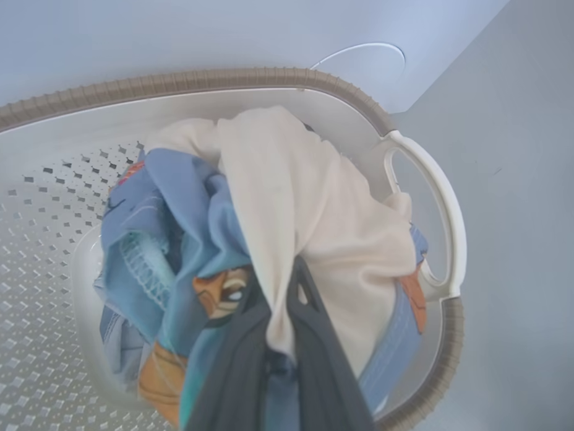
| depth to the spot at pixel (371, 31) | 20.9 cm |
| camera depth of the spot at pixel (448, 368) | 16.2 cm |
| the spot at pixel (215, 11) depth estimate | 15.6 cm |
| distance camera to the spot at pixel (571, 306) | 35.0 cm |
